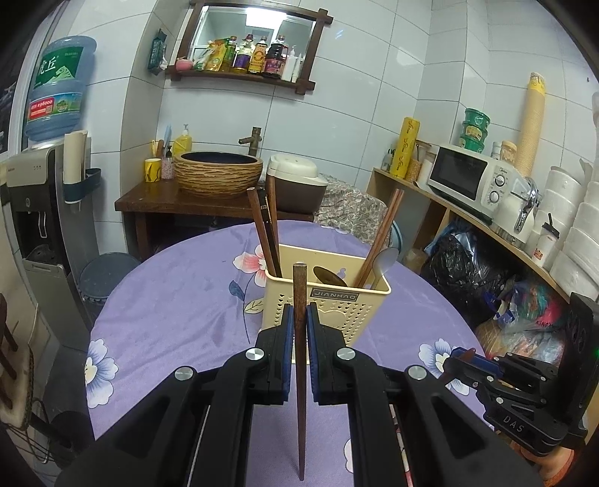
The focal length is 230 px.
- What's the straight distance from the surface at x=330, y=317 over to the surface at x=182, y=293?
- 270 mm
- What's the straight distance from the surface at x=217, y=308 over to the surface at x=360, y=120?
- 1269 mm
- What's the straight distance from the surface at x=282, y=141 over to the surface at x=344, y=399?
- 1253 mm
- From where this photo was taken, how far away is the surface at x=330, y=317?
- 258 mm
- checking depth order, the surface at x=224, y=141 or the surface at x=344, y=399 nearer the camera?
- the surface at x=344, y=399
